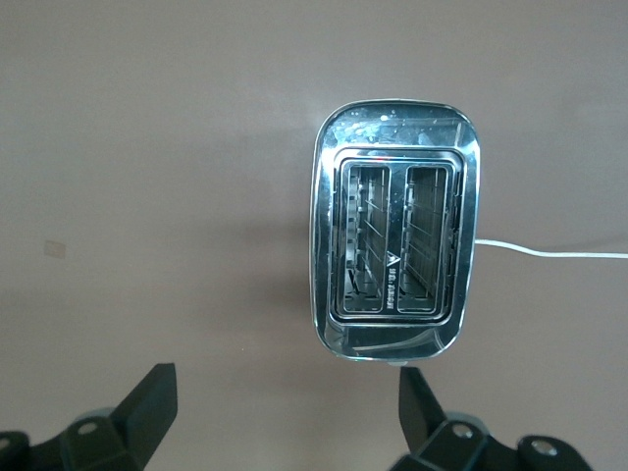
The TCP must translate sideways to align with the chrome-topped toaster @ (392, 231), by three inches to the right.
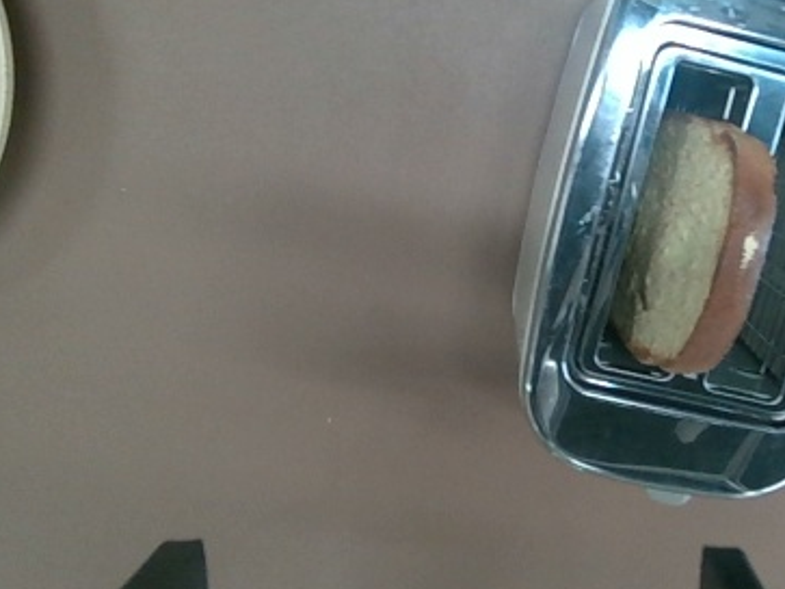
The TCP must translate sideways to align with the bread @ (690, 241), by three inches to the right.
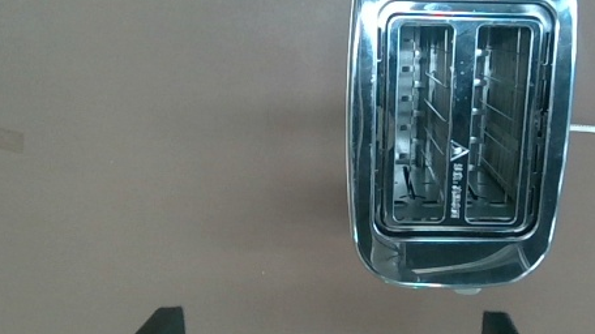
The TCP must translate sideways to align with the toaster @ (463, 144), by three inches to the right.
